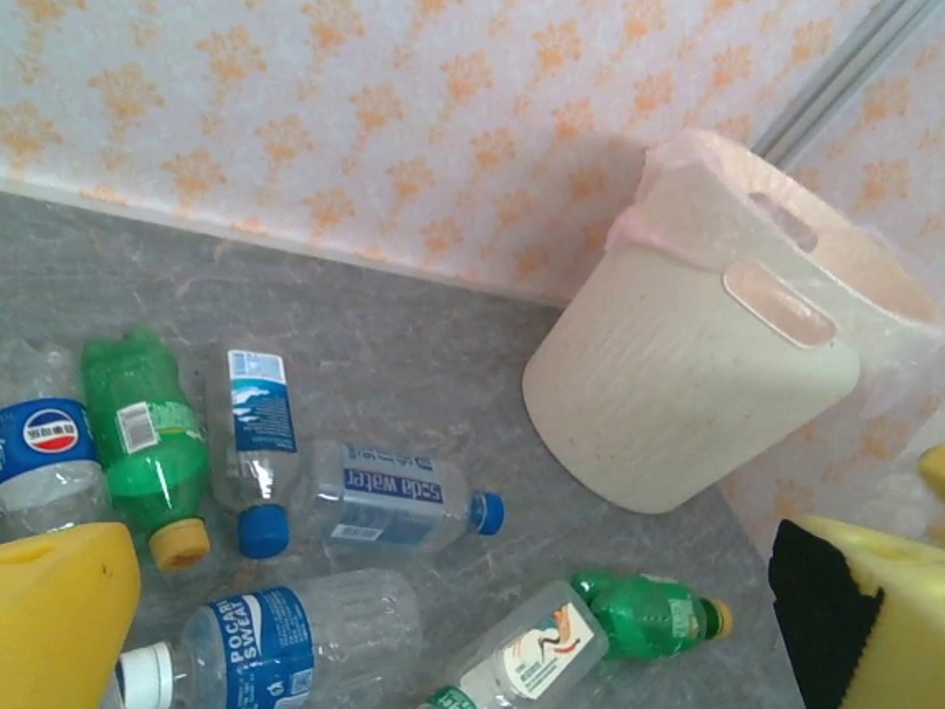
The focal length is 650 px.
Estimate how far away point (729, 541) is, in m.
0.69
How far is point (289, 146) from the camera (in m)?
0.64
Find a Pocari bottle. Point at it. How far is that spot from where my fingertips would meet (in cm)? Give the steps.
Where the fingertips would meet: at (449, 554), depth ≈ 9.4 cm
Pocari bottle: at (281, 647), depth ≈ 33.0 cm
Ahead = object depth - fingertip depth = 33.0 - 9.4 = 23.6 cm
Right of the fingertips ≈ -8.3 cm
Down from the fingertips ≈ 13.6 cm
Distance = √(ahead² + right² + down²) = √(23.6² + (-8.3)² + 13.6²) = 28.5 cm
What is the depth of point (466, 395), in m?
0.65
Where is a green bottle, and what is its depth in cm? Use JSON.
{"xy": [142, 418], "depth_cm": 38.6}
